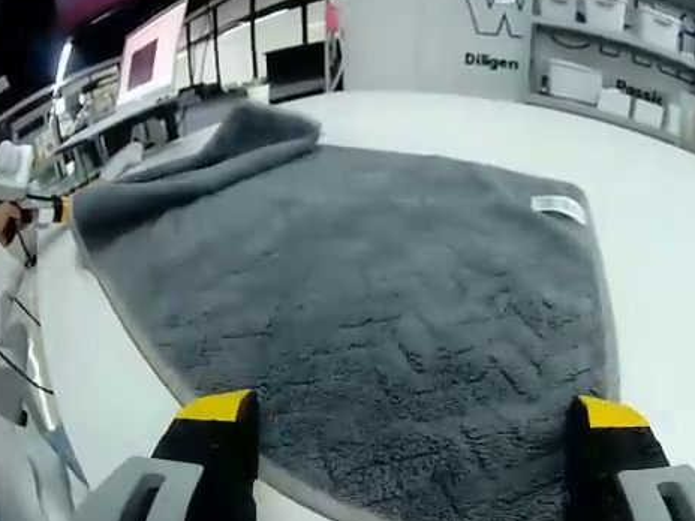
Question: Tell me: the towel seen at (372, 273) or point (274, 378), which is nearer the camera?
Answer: point (274, 378)

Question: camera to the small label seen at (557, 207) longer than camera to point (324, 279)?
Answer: yes

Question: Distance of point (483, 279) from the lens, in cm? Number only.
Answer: 16.7

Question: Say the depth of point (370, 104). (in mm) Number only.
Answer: 778

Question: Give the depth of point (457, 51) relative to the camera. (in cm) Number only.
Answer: 244.2

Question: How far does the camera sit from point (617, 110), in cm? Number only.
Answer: 152.1

